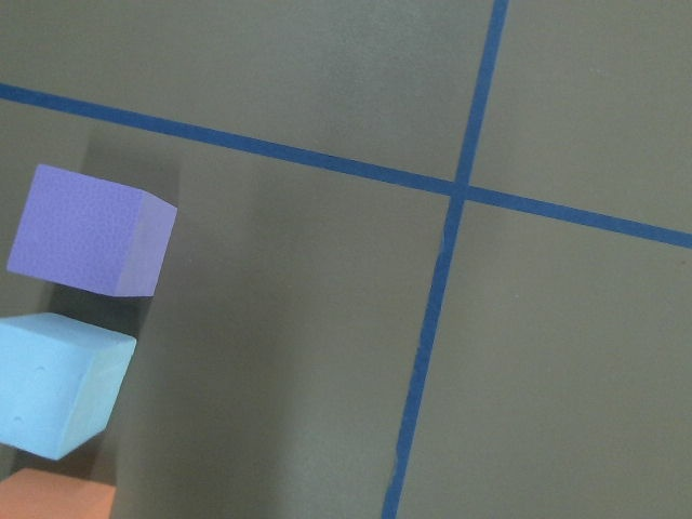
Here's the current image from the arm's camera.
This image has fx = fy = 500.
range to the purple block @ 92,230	27 cm.
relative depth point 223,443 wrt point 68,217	6 cm.
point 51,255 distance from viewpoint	27 cm.
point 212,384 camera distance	33 cm.
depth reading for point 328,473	33 cm.
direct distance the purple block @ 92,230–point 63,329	7 cm.
